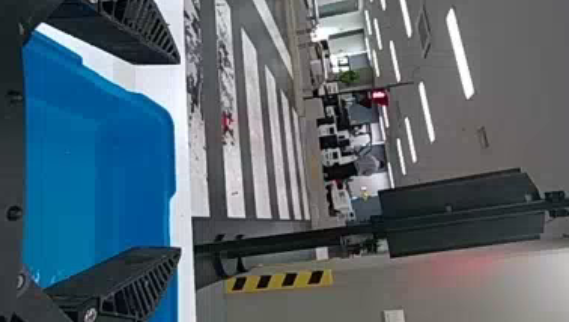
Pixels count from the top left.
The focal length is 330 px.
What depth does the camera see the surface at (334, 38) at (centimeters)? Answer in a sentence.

The surface at (334, 38) is at a depth of 620.7 centimeters.

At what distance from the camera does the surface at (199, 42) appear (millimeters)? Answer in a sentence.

The surface at (199, 42) has a depth from the camera of 2601 millimeters.

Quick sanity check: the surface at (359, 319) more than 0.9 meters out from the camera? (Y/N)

Y

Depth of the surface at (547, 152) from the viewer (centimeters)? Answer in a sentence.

Seen from the camera, the surface at (547, 152) lies at a depth of 255.1 centimeters.

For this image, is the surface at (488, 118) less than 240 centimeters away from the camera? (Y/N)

N

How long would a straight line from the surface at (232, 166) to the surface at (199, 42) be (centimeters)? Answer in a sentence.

Measured point to point, the surface at (232, 166) and the surface at (199, 42) are 105.6 centimeters apart.

